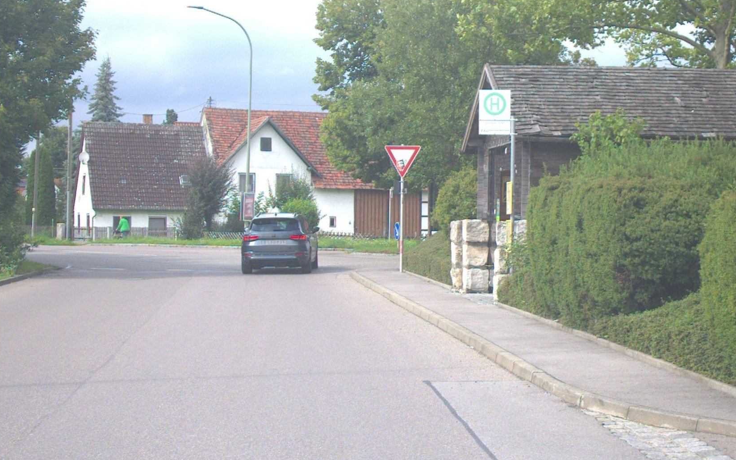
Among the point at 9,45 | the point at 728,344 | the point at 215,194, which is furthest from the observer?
the point at 215,194

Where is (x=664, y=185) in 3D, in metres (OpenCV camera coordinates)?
(3.01, -0.45, 15.58)

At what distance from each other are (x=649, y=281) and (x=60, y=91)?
84.2 feet

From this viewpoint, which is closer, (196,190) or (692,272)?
(692,272)

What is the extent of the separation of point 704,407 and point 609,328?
508 centimetres

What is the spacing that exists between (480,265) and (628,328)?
1172cm

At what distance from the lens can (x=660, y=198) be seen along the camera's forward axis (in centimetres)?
1528

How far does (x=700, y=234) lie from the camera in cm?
1480

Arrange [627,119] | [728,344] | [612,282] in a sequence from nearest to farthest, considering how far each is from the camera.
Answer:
[728,344], [612,282], [627,119]

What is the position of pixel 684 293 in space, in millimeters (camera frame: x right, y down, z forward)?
(3310, 658, 16032)

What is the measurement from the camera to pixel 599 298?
1713 centimetres

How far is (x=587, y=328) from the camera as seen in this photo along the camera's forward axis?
17.7m

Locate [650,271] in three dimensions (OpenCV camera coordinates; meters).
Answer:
(2.79, 0.41, 15.18)

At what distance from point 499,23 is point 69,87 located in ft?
35.9

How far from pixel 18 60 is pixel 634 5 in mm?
14999

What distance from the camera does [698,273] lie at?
15.0 m

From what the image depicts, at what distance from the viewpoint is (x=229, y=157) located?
7674 centimetres

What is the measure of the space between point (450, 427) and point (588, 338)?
6.53 meters

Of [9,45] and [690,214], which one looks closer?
[690,214]

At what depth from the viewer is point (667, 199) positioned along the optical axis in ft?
49.9

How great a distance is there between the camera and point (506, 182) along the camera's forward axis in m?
27.5

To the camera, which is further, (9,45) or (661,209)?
(9,45)

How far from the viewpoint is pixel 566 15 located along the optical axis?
1269 inches
